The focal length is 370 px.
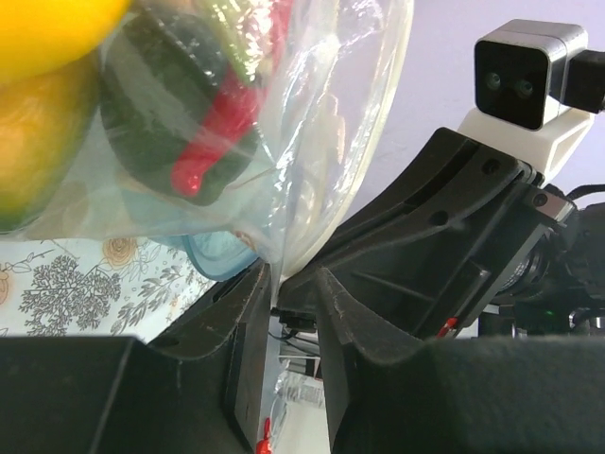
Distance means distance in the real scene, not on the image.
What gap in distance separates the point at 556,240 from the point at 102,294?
30.8cm

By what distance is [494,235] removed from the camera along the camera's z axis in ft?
0.584

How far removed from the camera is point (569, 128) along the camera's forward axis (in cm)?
17.4

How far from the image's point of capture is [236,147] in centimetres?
12.2

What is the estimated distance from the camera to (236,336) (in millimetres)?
80

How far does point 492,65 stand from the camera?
182 mm

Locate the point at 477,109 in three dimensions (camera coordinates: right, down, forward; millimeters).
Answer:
(103, -68, 207)

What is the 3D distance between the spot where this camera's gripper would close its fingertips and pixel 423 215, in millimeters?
69

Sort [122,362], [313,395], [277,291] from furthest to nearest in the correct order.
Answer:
[313,395], [277,291], [122,362]

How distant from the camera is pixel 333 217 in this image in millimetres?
153

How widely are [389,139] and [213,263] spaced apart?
0.560 m

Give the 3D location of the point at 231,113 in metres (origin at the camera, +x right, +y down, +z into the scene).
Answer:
(-0.020, -0.036, 0.115)

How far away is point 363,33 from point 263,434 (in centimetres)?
84.7

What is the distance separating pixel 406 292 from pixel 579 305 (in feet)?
0.487

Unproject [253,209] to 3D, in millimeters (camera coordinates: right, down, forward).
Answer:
(-15, -8, 138)

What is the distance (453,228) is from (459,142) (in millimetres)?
44

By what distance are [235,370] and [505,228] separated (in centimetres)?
15.7

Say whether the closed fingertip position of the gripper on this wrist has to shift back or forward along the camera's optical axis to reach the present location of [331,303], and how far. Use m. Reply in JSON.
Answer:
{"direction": "back", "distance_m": 0.047}

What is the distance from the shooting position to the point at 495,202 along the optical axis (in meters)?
0.168

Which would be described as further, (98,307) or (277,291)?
(98,307)

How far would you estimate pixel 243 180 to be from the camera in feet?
0.433

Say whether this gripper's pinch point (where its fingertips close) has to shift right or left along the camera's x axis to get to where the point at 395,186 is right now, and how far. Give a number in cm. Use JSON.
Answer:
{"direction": "right", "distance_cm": 5.3}

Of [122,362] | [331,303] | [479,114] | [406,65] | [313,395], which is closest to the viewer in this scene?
[122,362]

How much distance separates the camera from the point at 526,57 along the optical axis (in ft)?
0.542

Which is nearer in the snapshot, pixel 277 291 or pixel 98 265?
pixel 277 291

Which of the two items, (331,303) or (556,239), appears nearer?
(331,303)

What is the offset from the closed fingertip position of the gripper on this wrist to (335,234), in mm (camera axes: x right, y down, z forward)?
(20, -16, 27)
